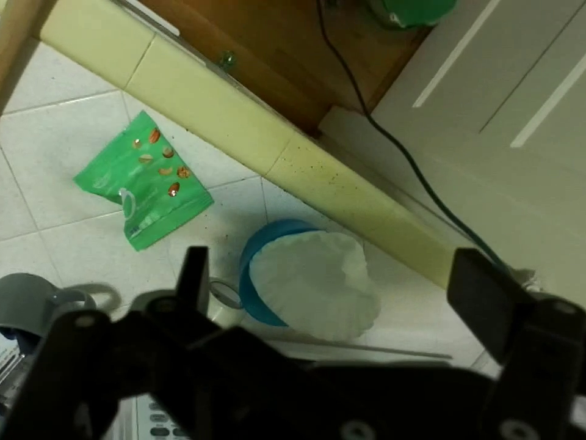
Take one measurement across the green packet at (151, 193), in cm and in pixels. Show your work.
Physical size ≈ 9.7 cm
Endpoints: (107, 144), (180, 226)
Size in pixels = √((180 - 107)² + (226 - 144)²) = 110 px
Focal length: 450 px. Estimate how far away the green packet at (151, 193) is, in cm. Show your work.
Depth = focal length × physical size / size in pixels = 450 × 9.7 / 110 = 39.7 cm
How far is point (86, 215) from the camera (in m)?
0.417
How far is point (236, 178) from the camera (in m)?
0.437
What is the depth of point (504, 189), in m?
0.892
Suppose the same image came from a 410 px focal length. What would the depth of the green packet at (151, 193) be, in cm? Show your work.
Depth = focal length × physical size / size in pixels = 410 × 9.7 / 110 = 36.2 cm
